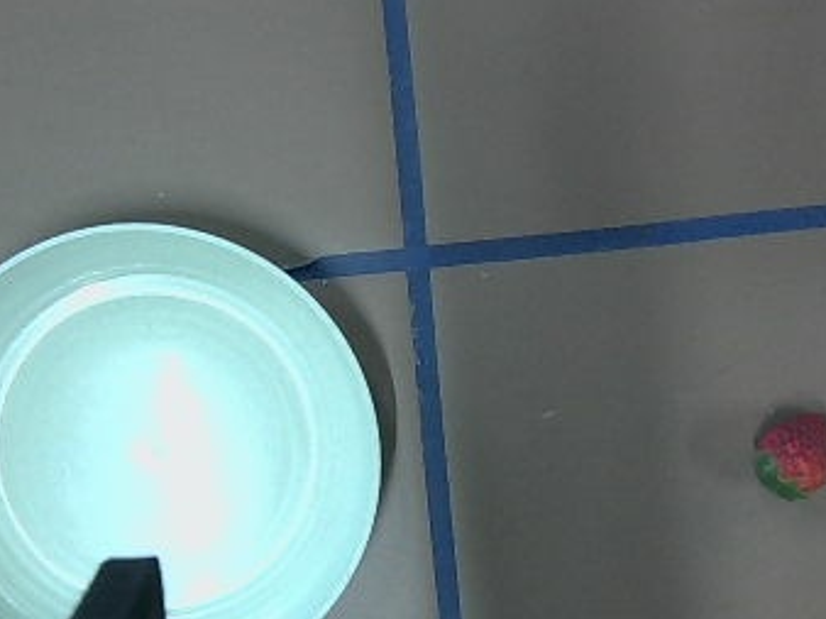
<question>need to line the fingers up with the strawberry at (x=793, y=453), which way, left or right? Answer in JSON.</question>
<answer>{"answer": "right"}</answer>
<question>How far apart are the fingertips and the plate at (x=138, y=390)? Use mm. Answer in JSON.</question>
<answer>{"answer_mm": 355}</answer>
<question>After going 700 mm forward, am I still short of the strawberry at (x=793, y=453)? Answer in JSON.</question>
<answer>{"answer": false}</answer>
